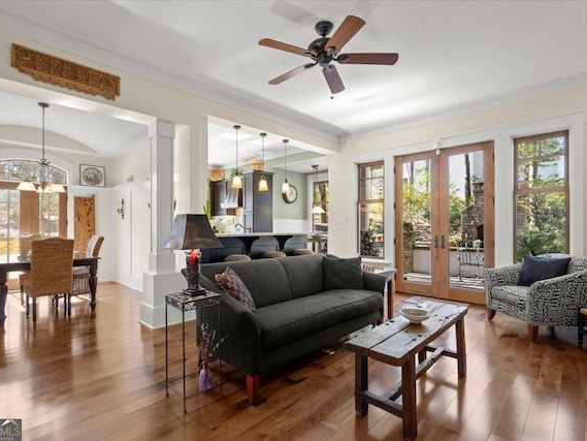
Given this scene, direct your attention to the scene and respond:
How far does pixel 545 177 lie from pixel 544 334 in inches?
83.6

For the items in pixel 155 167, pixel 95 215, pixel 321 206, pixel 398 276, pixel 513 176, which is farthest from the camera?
pixel 321 206

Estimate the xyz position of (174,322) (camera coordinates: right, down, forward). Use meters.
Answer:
(-1.46, 1.26, 3.88)

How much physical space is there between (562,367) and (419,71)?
3341 mm

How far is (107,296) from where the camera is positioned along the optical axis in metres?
5.40

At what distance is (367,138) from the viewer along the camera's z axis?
616 centimetres

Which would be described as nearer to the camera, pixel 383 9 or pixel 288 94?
pixel 383 9

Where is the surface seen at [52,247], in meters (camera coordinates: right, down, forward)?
(-3.08, 0.34, 3.98)

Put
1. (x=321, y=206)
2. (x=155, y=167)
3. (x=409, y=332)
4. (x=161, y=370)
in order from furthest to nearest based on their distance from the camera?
(x=321, y=206) → (x=155, y=167) → (x=161, y=370) → (x=409, y=332)

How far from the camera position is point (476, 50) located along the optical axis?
342 centimetres

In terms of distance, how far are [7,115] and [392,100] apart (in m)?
6.21

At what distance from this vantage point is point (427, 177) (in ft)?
17.9

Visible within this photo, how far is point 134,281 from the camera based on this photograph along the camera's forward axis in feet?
19.9

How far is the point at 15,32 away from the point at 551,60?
18.0ft

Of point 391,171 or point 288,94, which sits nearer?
point 288,94

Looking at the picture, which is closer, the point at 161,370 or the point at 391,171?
the point at 161,370

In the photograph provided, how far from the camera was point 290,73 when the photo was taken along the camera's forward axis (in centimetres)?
311

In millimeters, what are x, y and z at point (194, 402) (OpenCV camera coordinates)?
(-684, 1252, 2181)

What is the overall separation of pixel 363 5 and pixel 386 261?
4253mm

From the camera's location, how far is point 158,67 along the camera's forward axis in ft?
12.0

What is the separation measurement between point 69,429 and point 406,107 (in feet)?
17.7

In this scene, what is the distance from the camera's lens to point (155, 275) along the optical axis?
374 cm

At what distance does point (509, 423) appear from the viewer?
199 cm
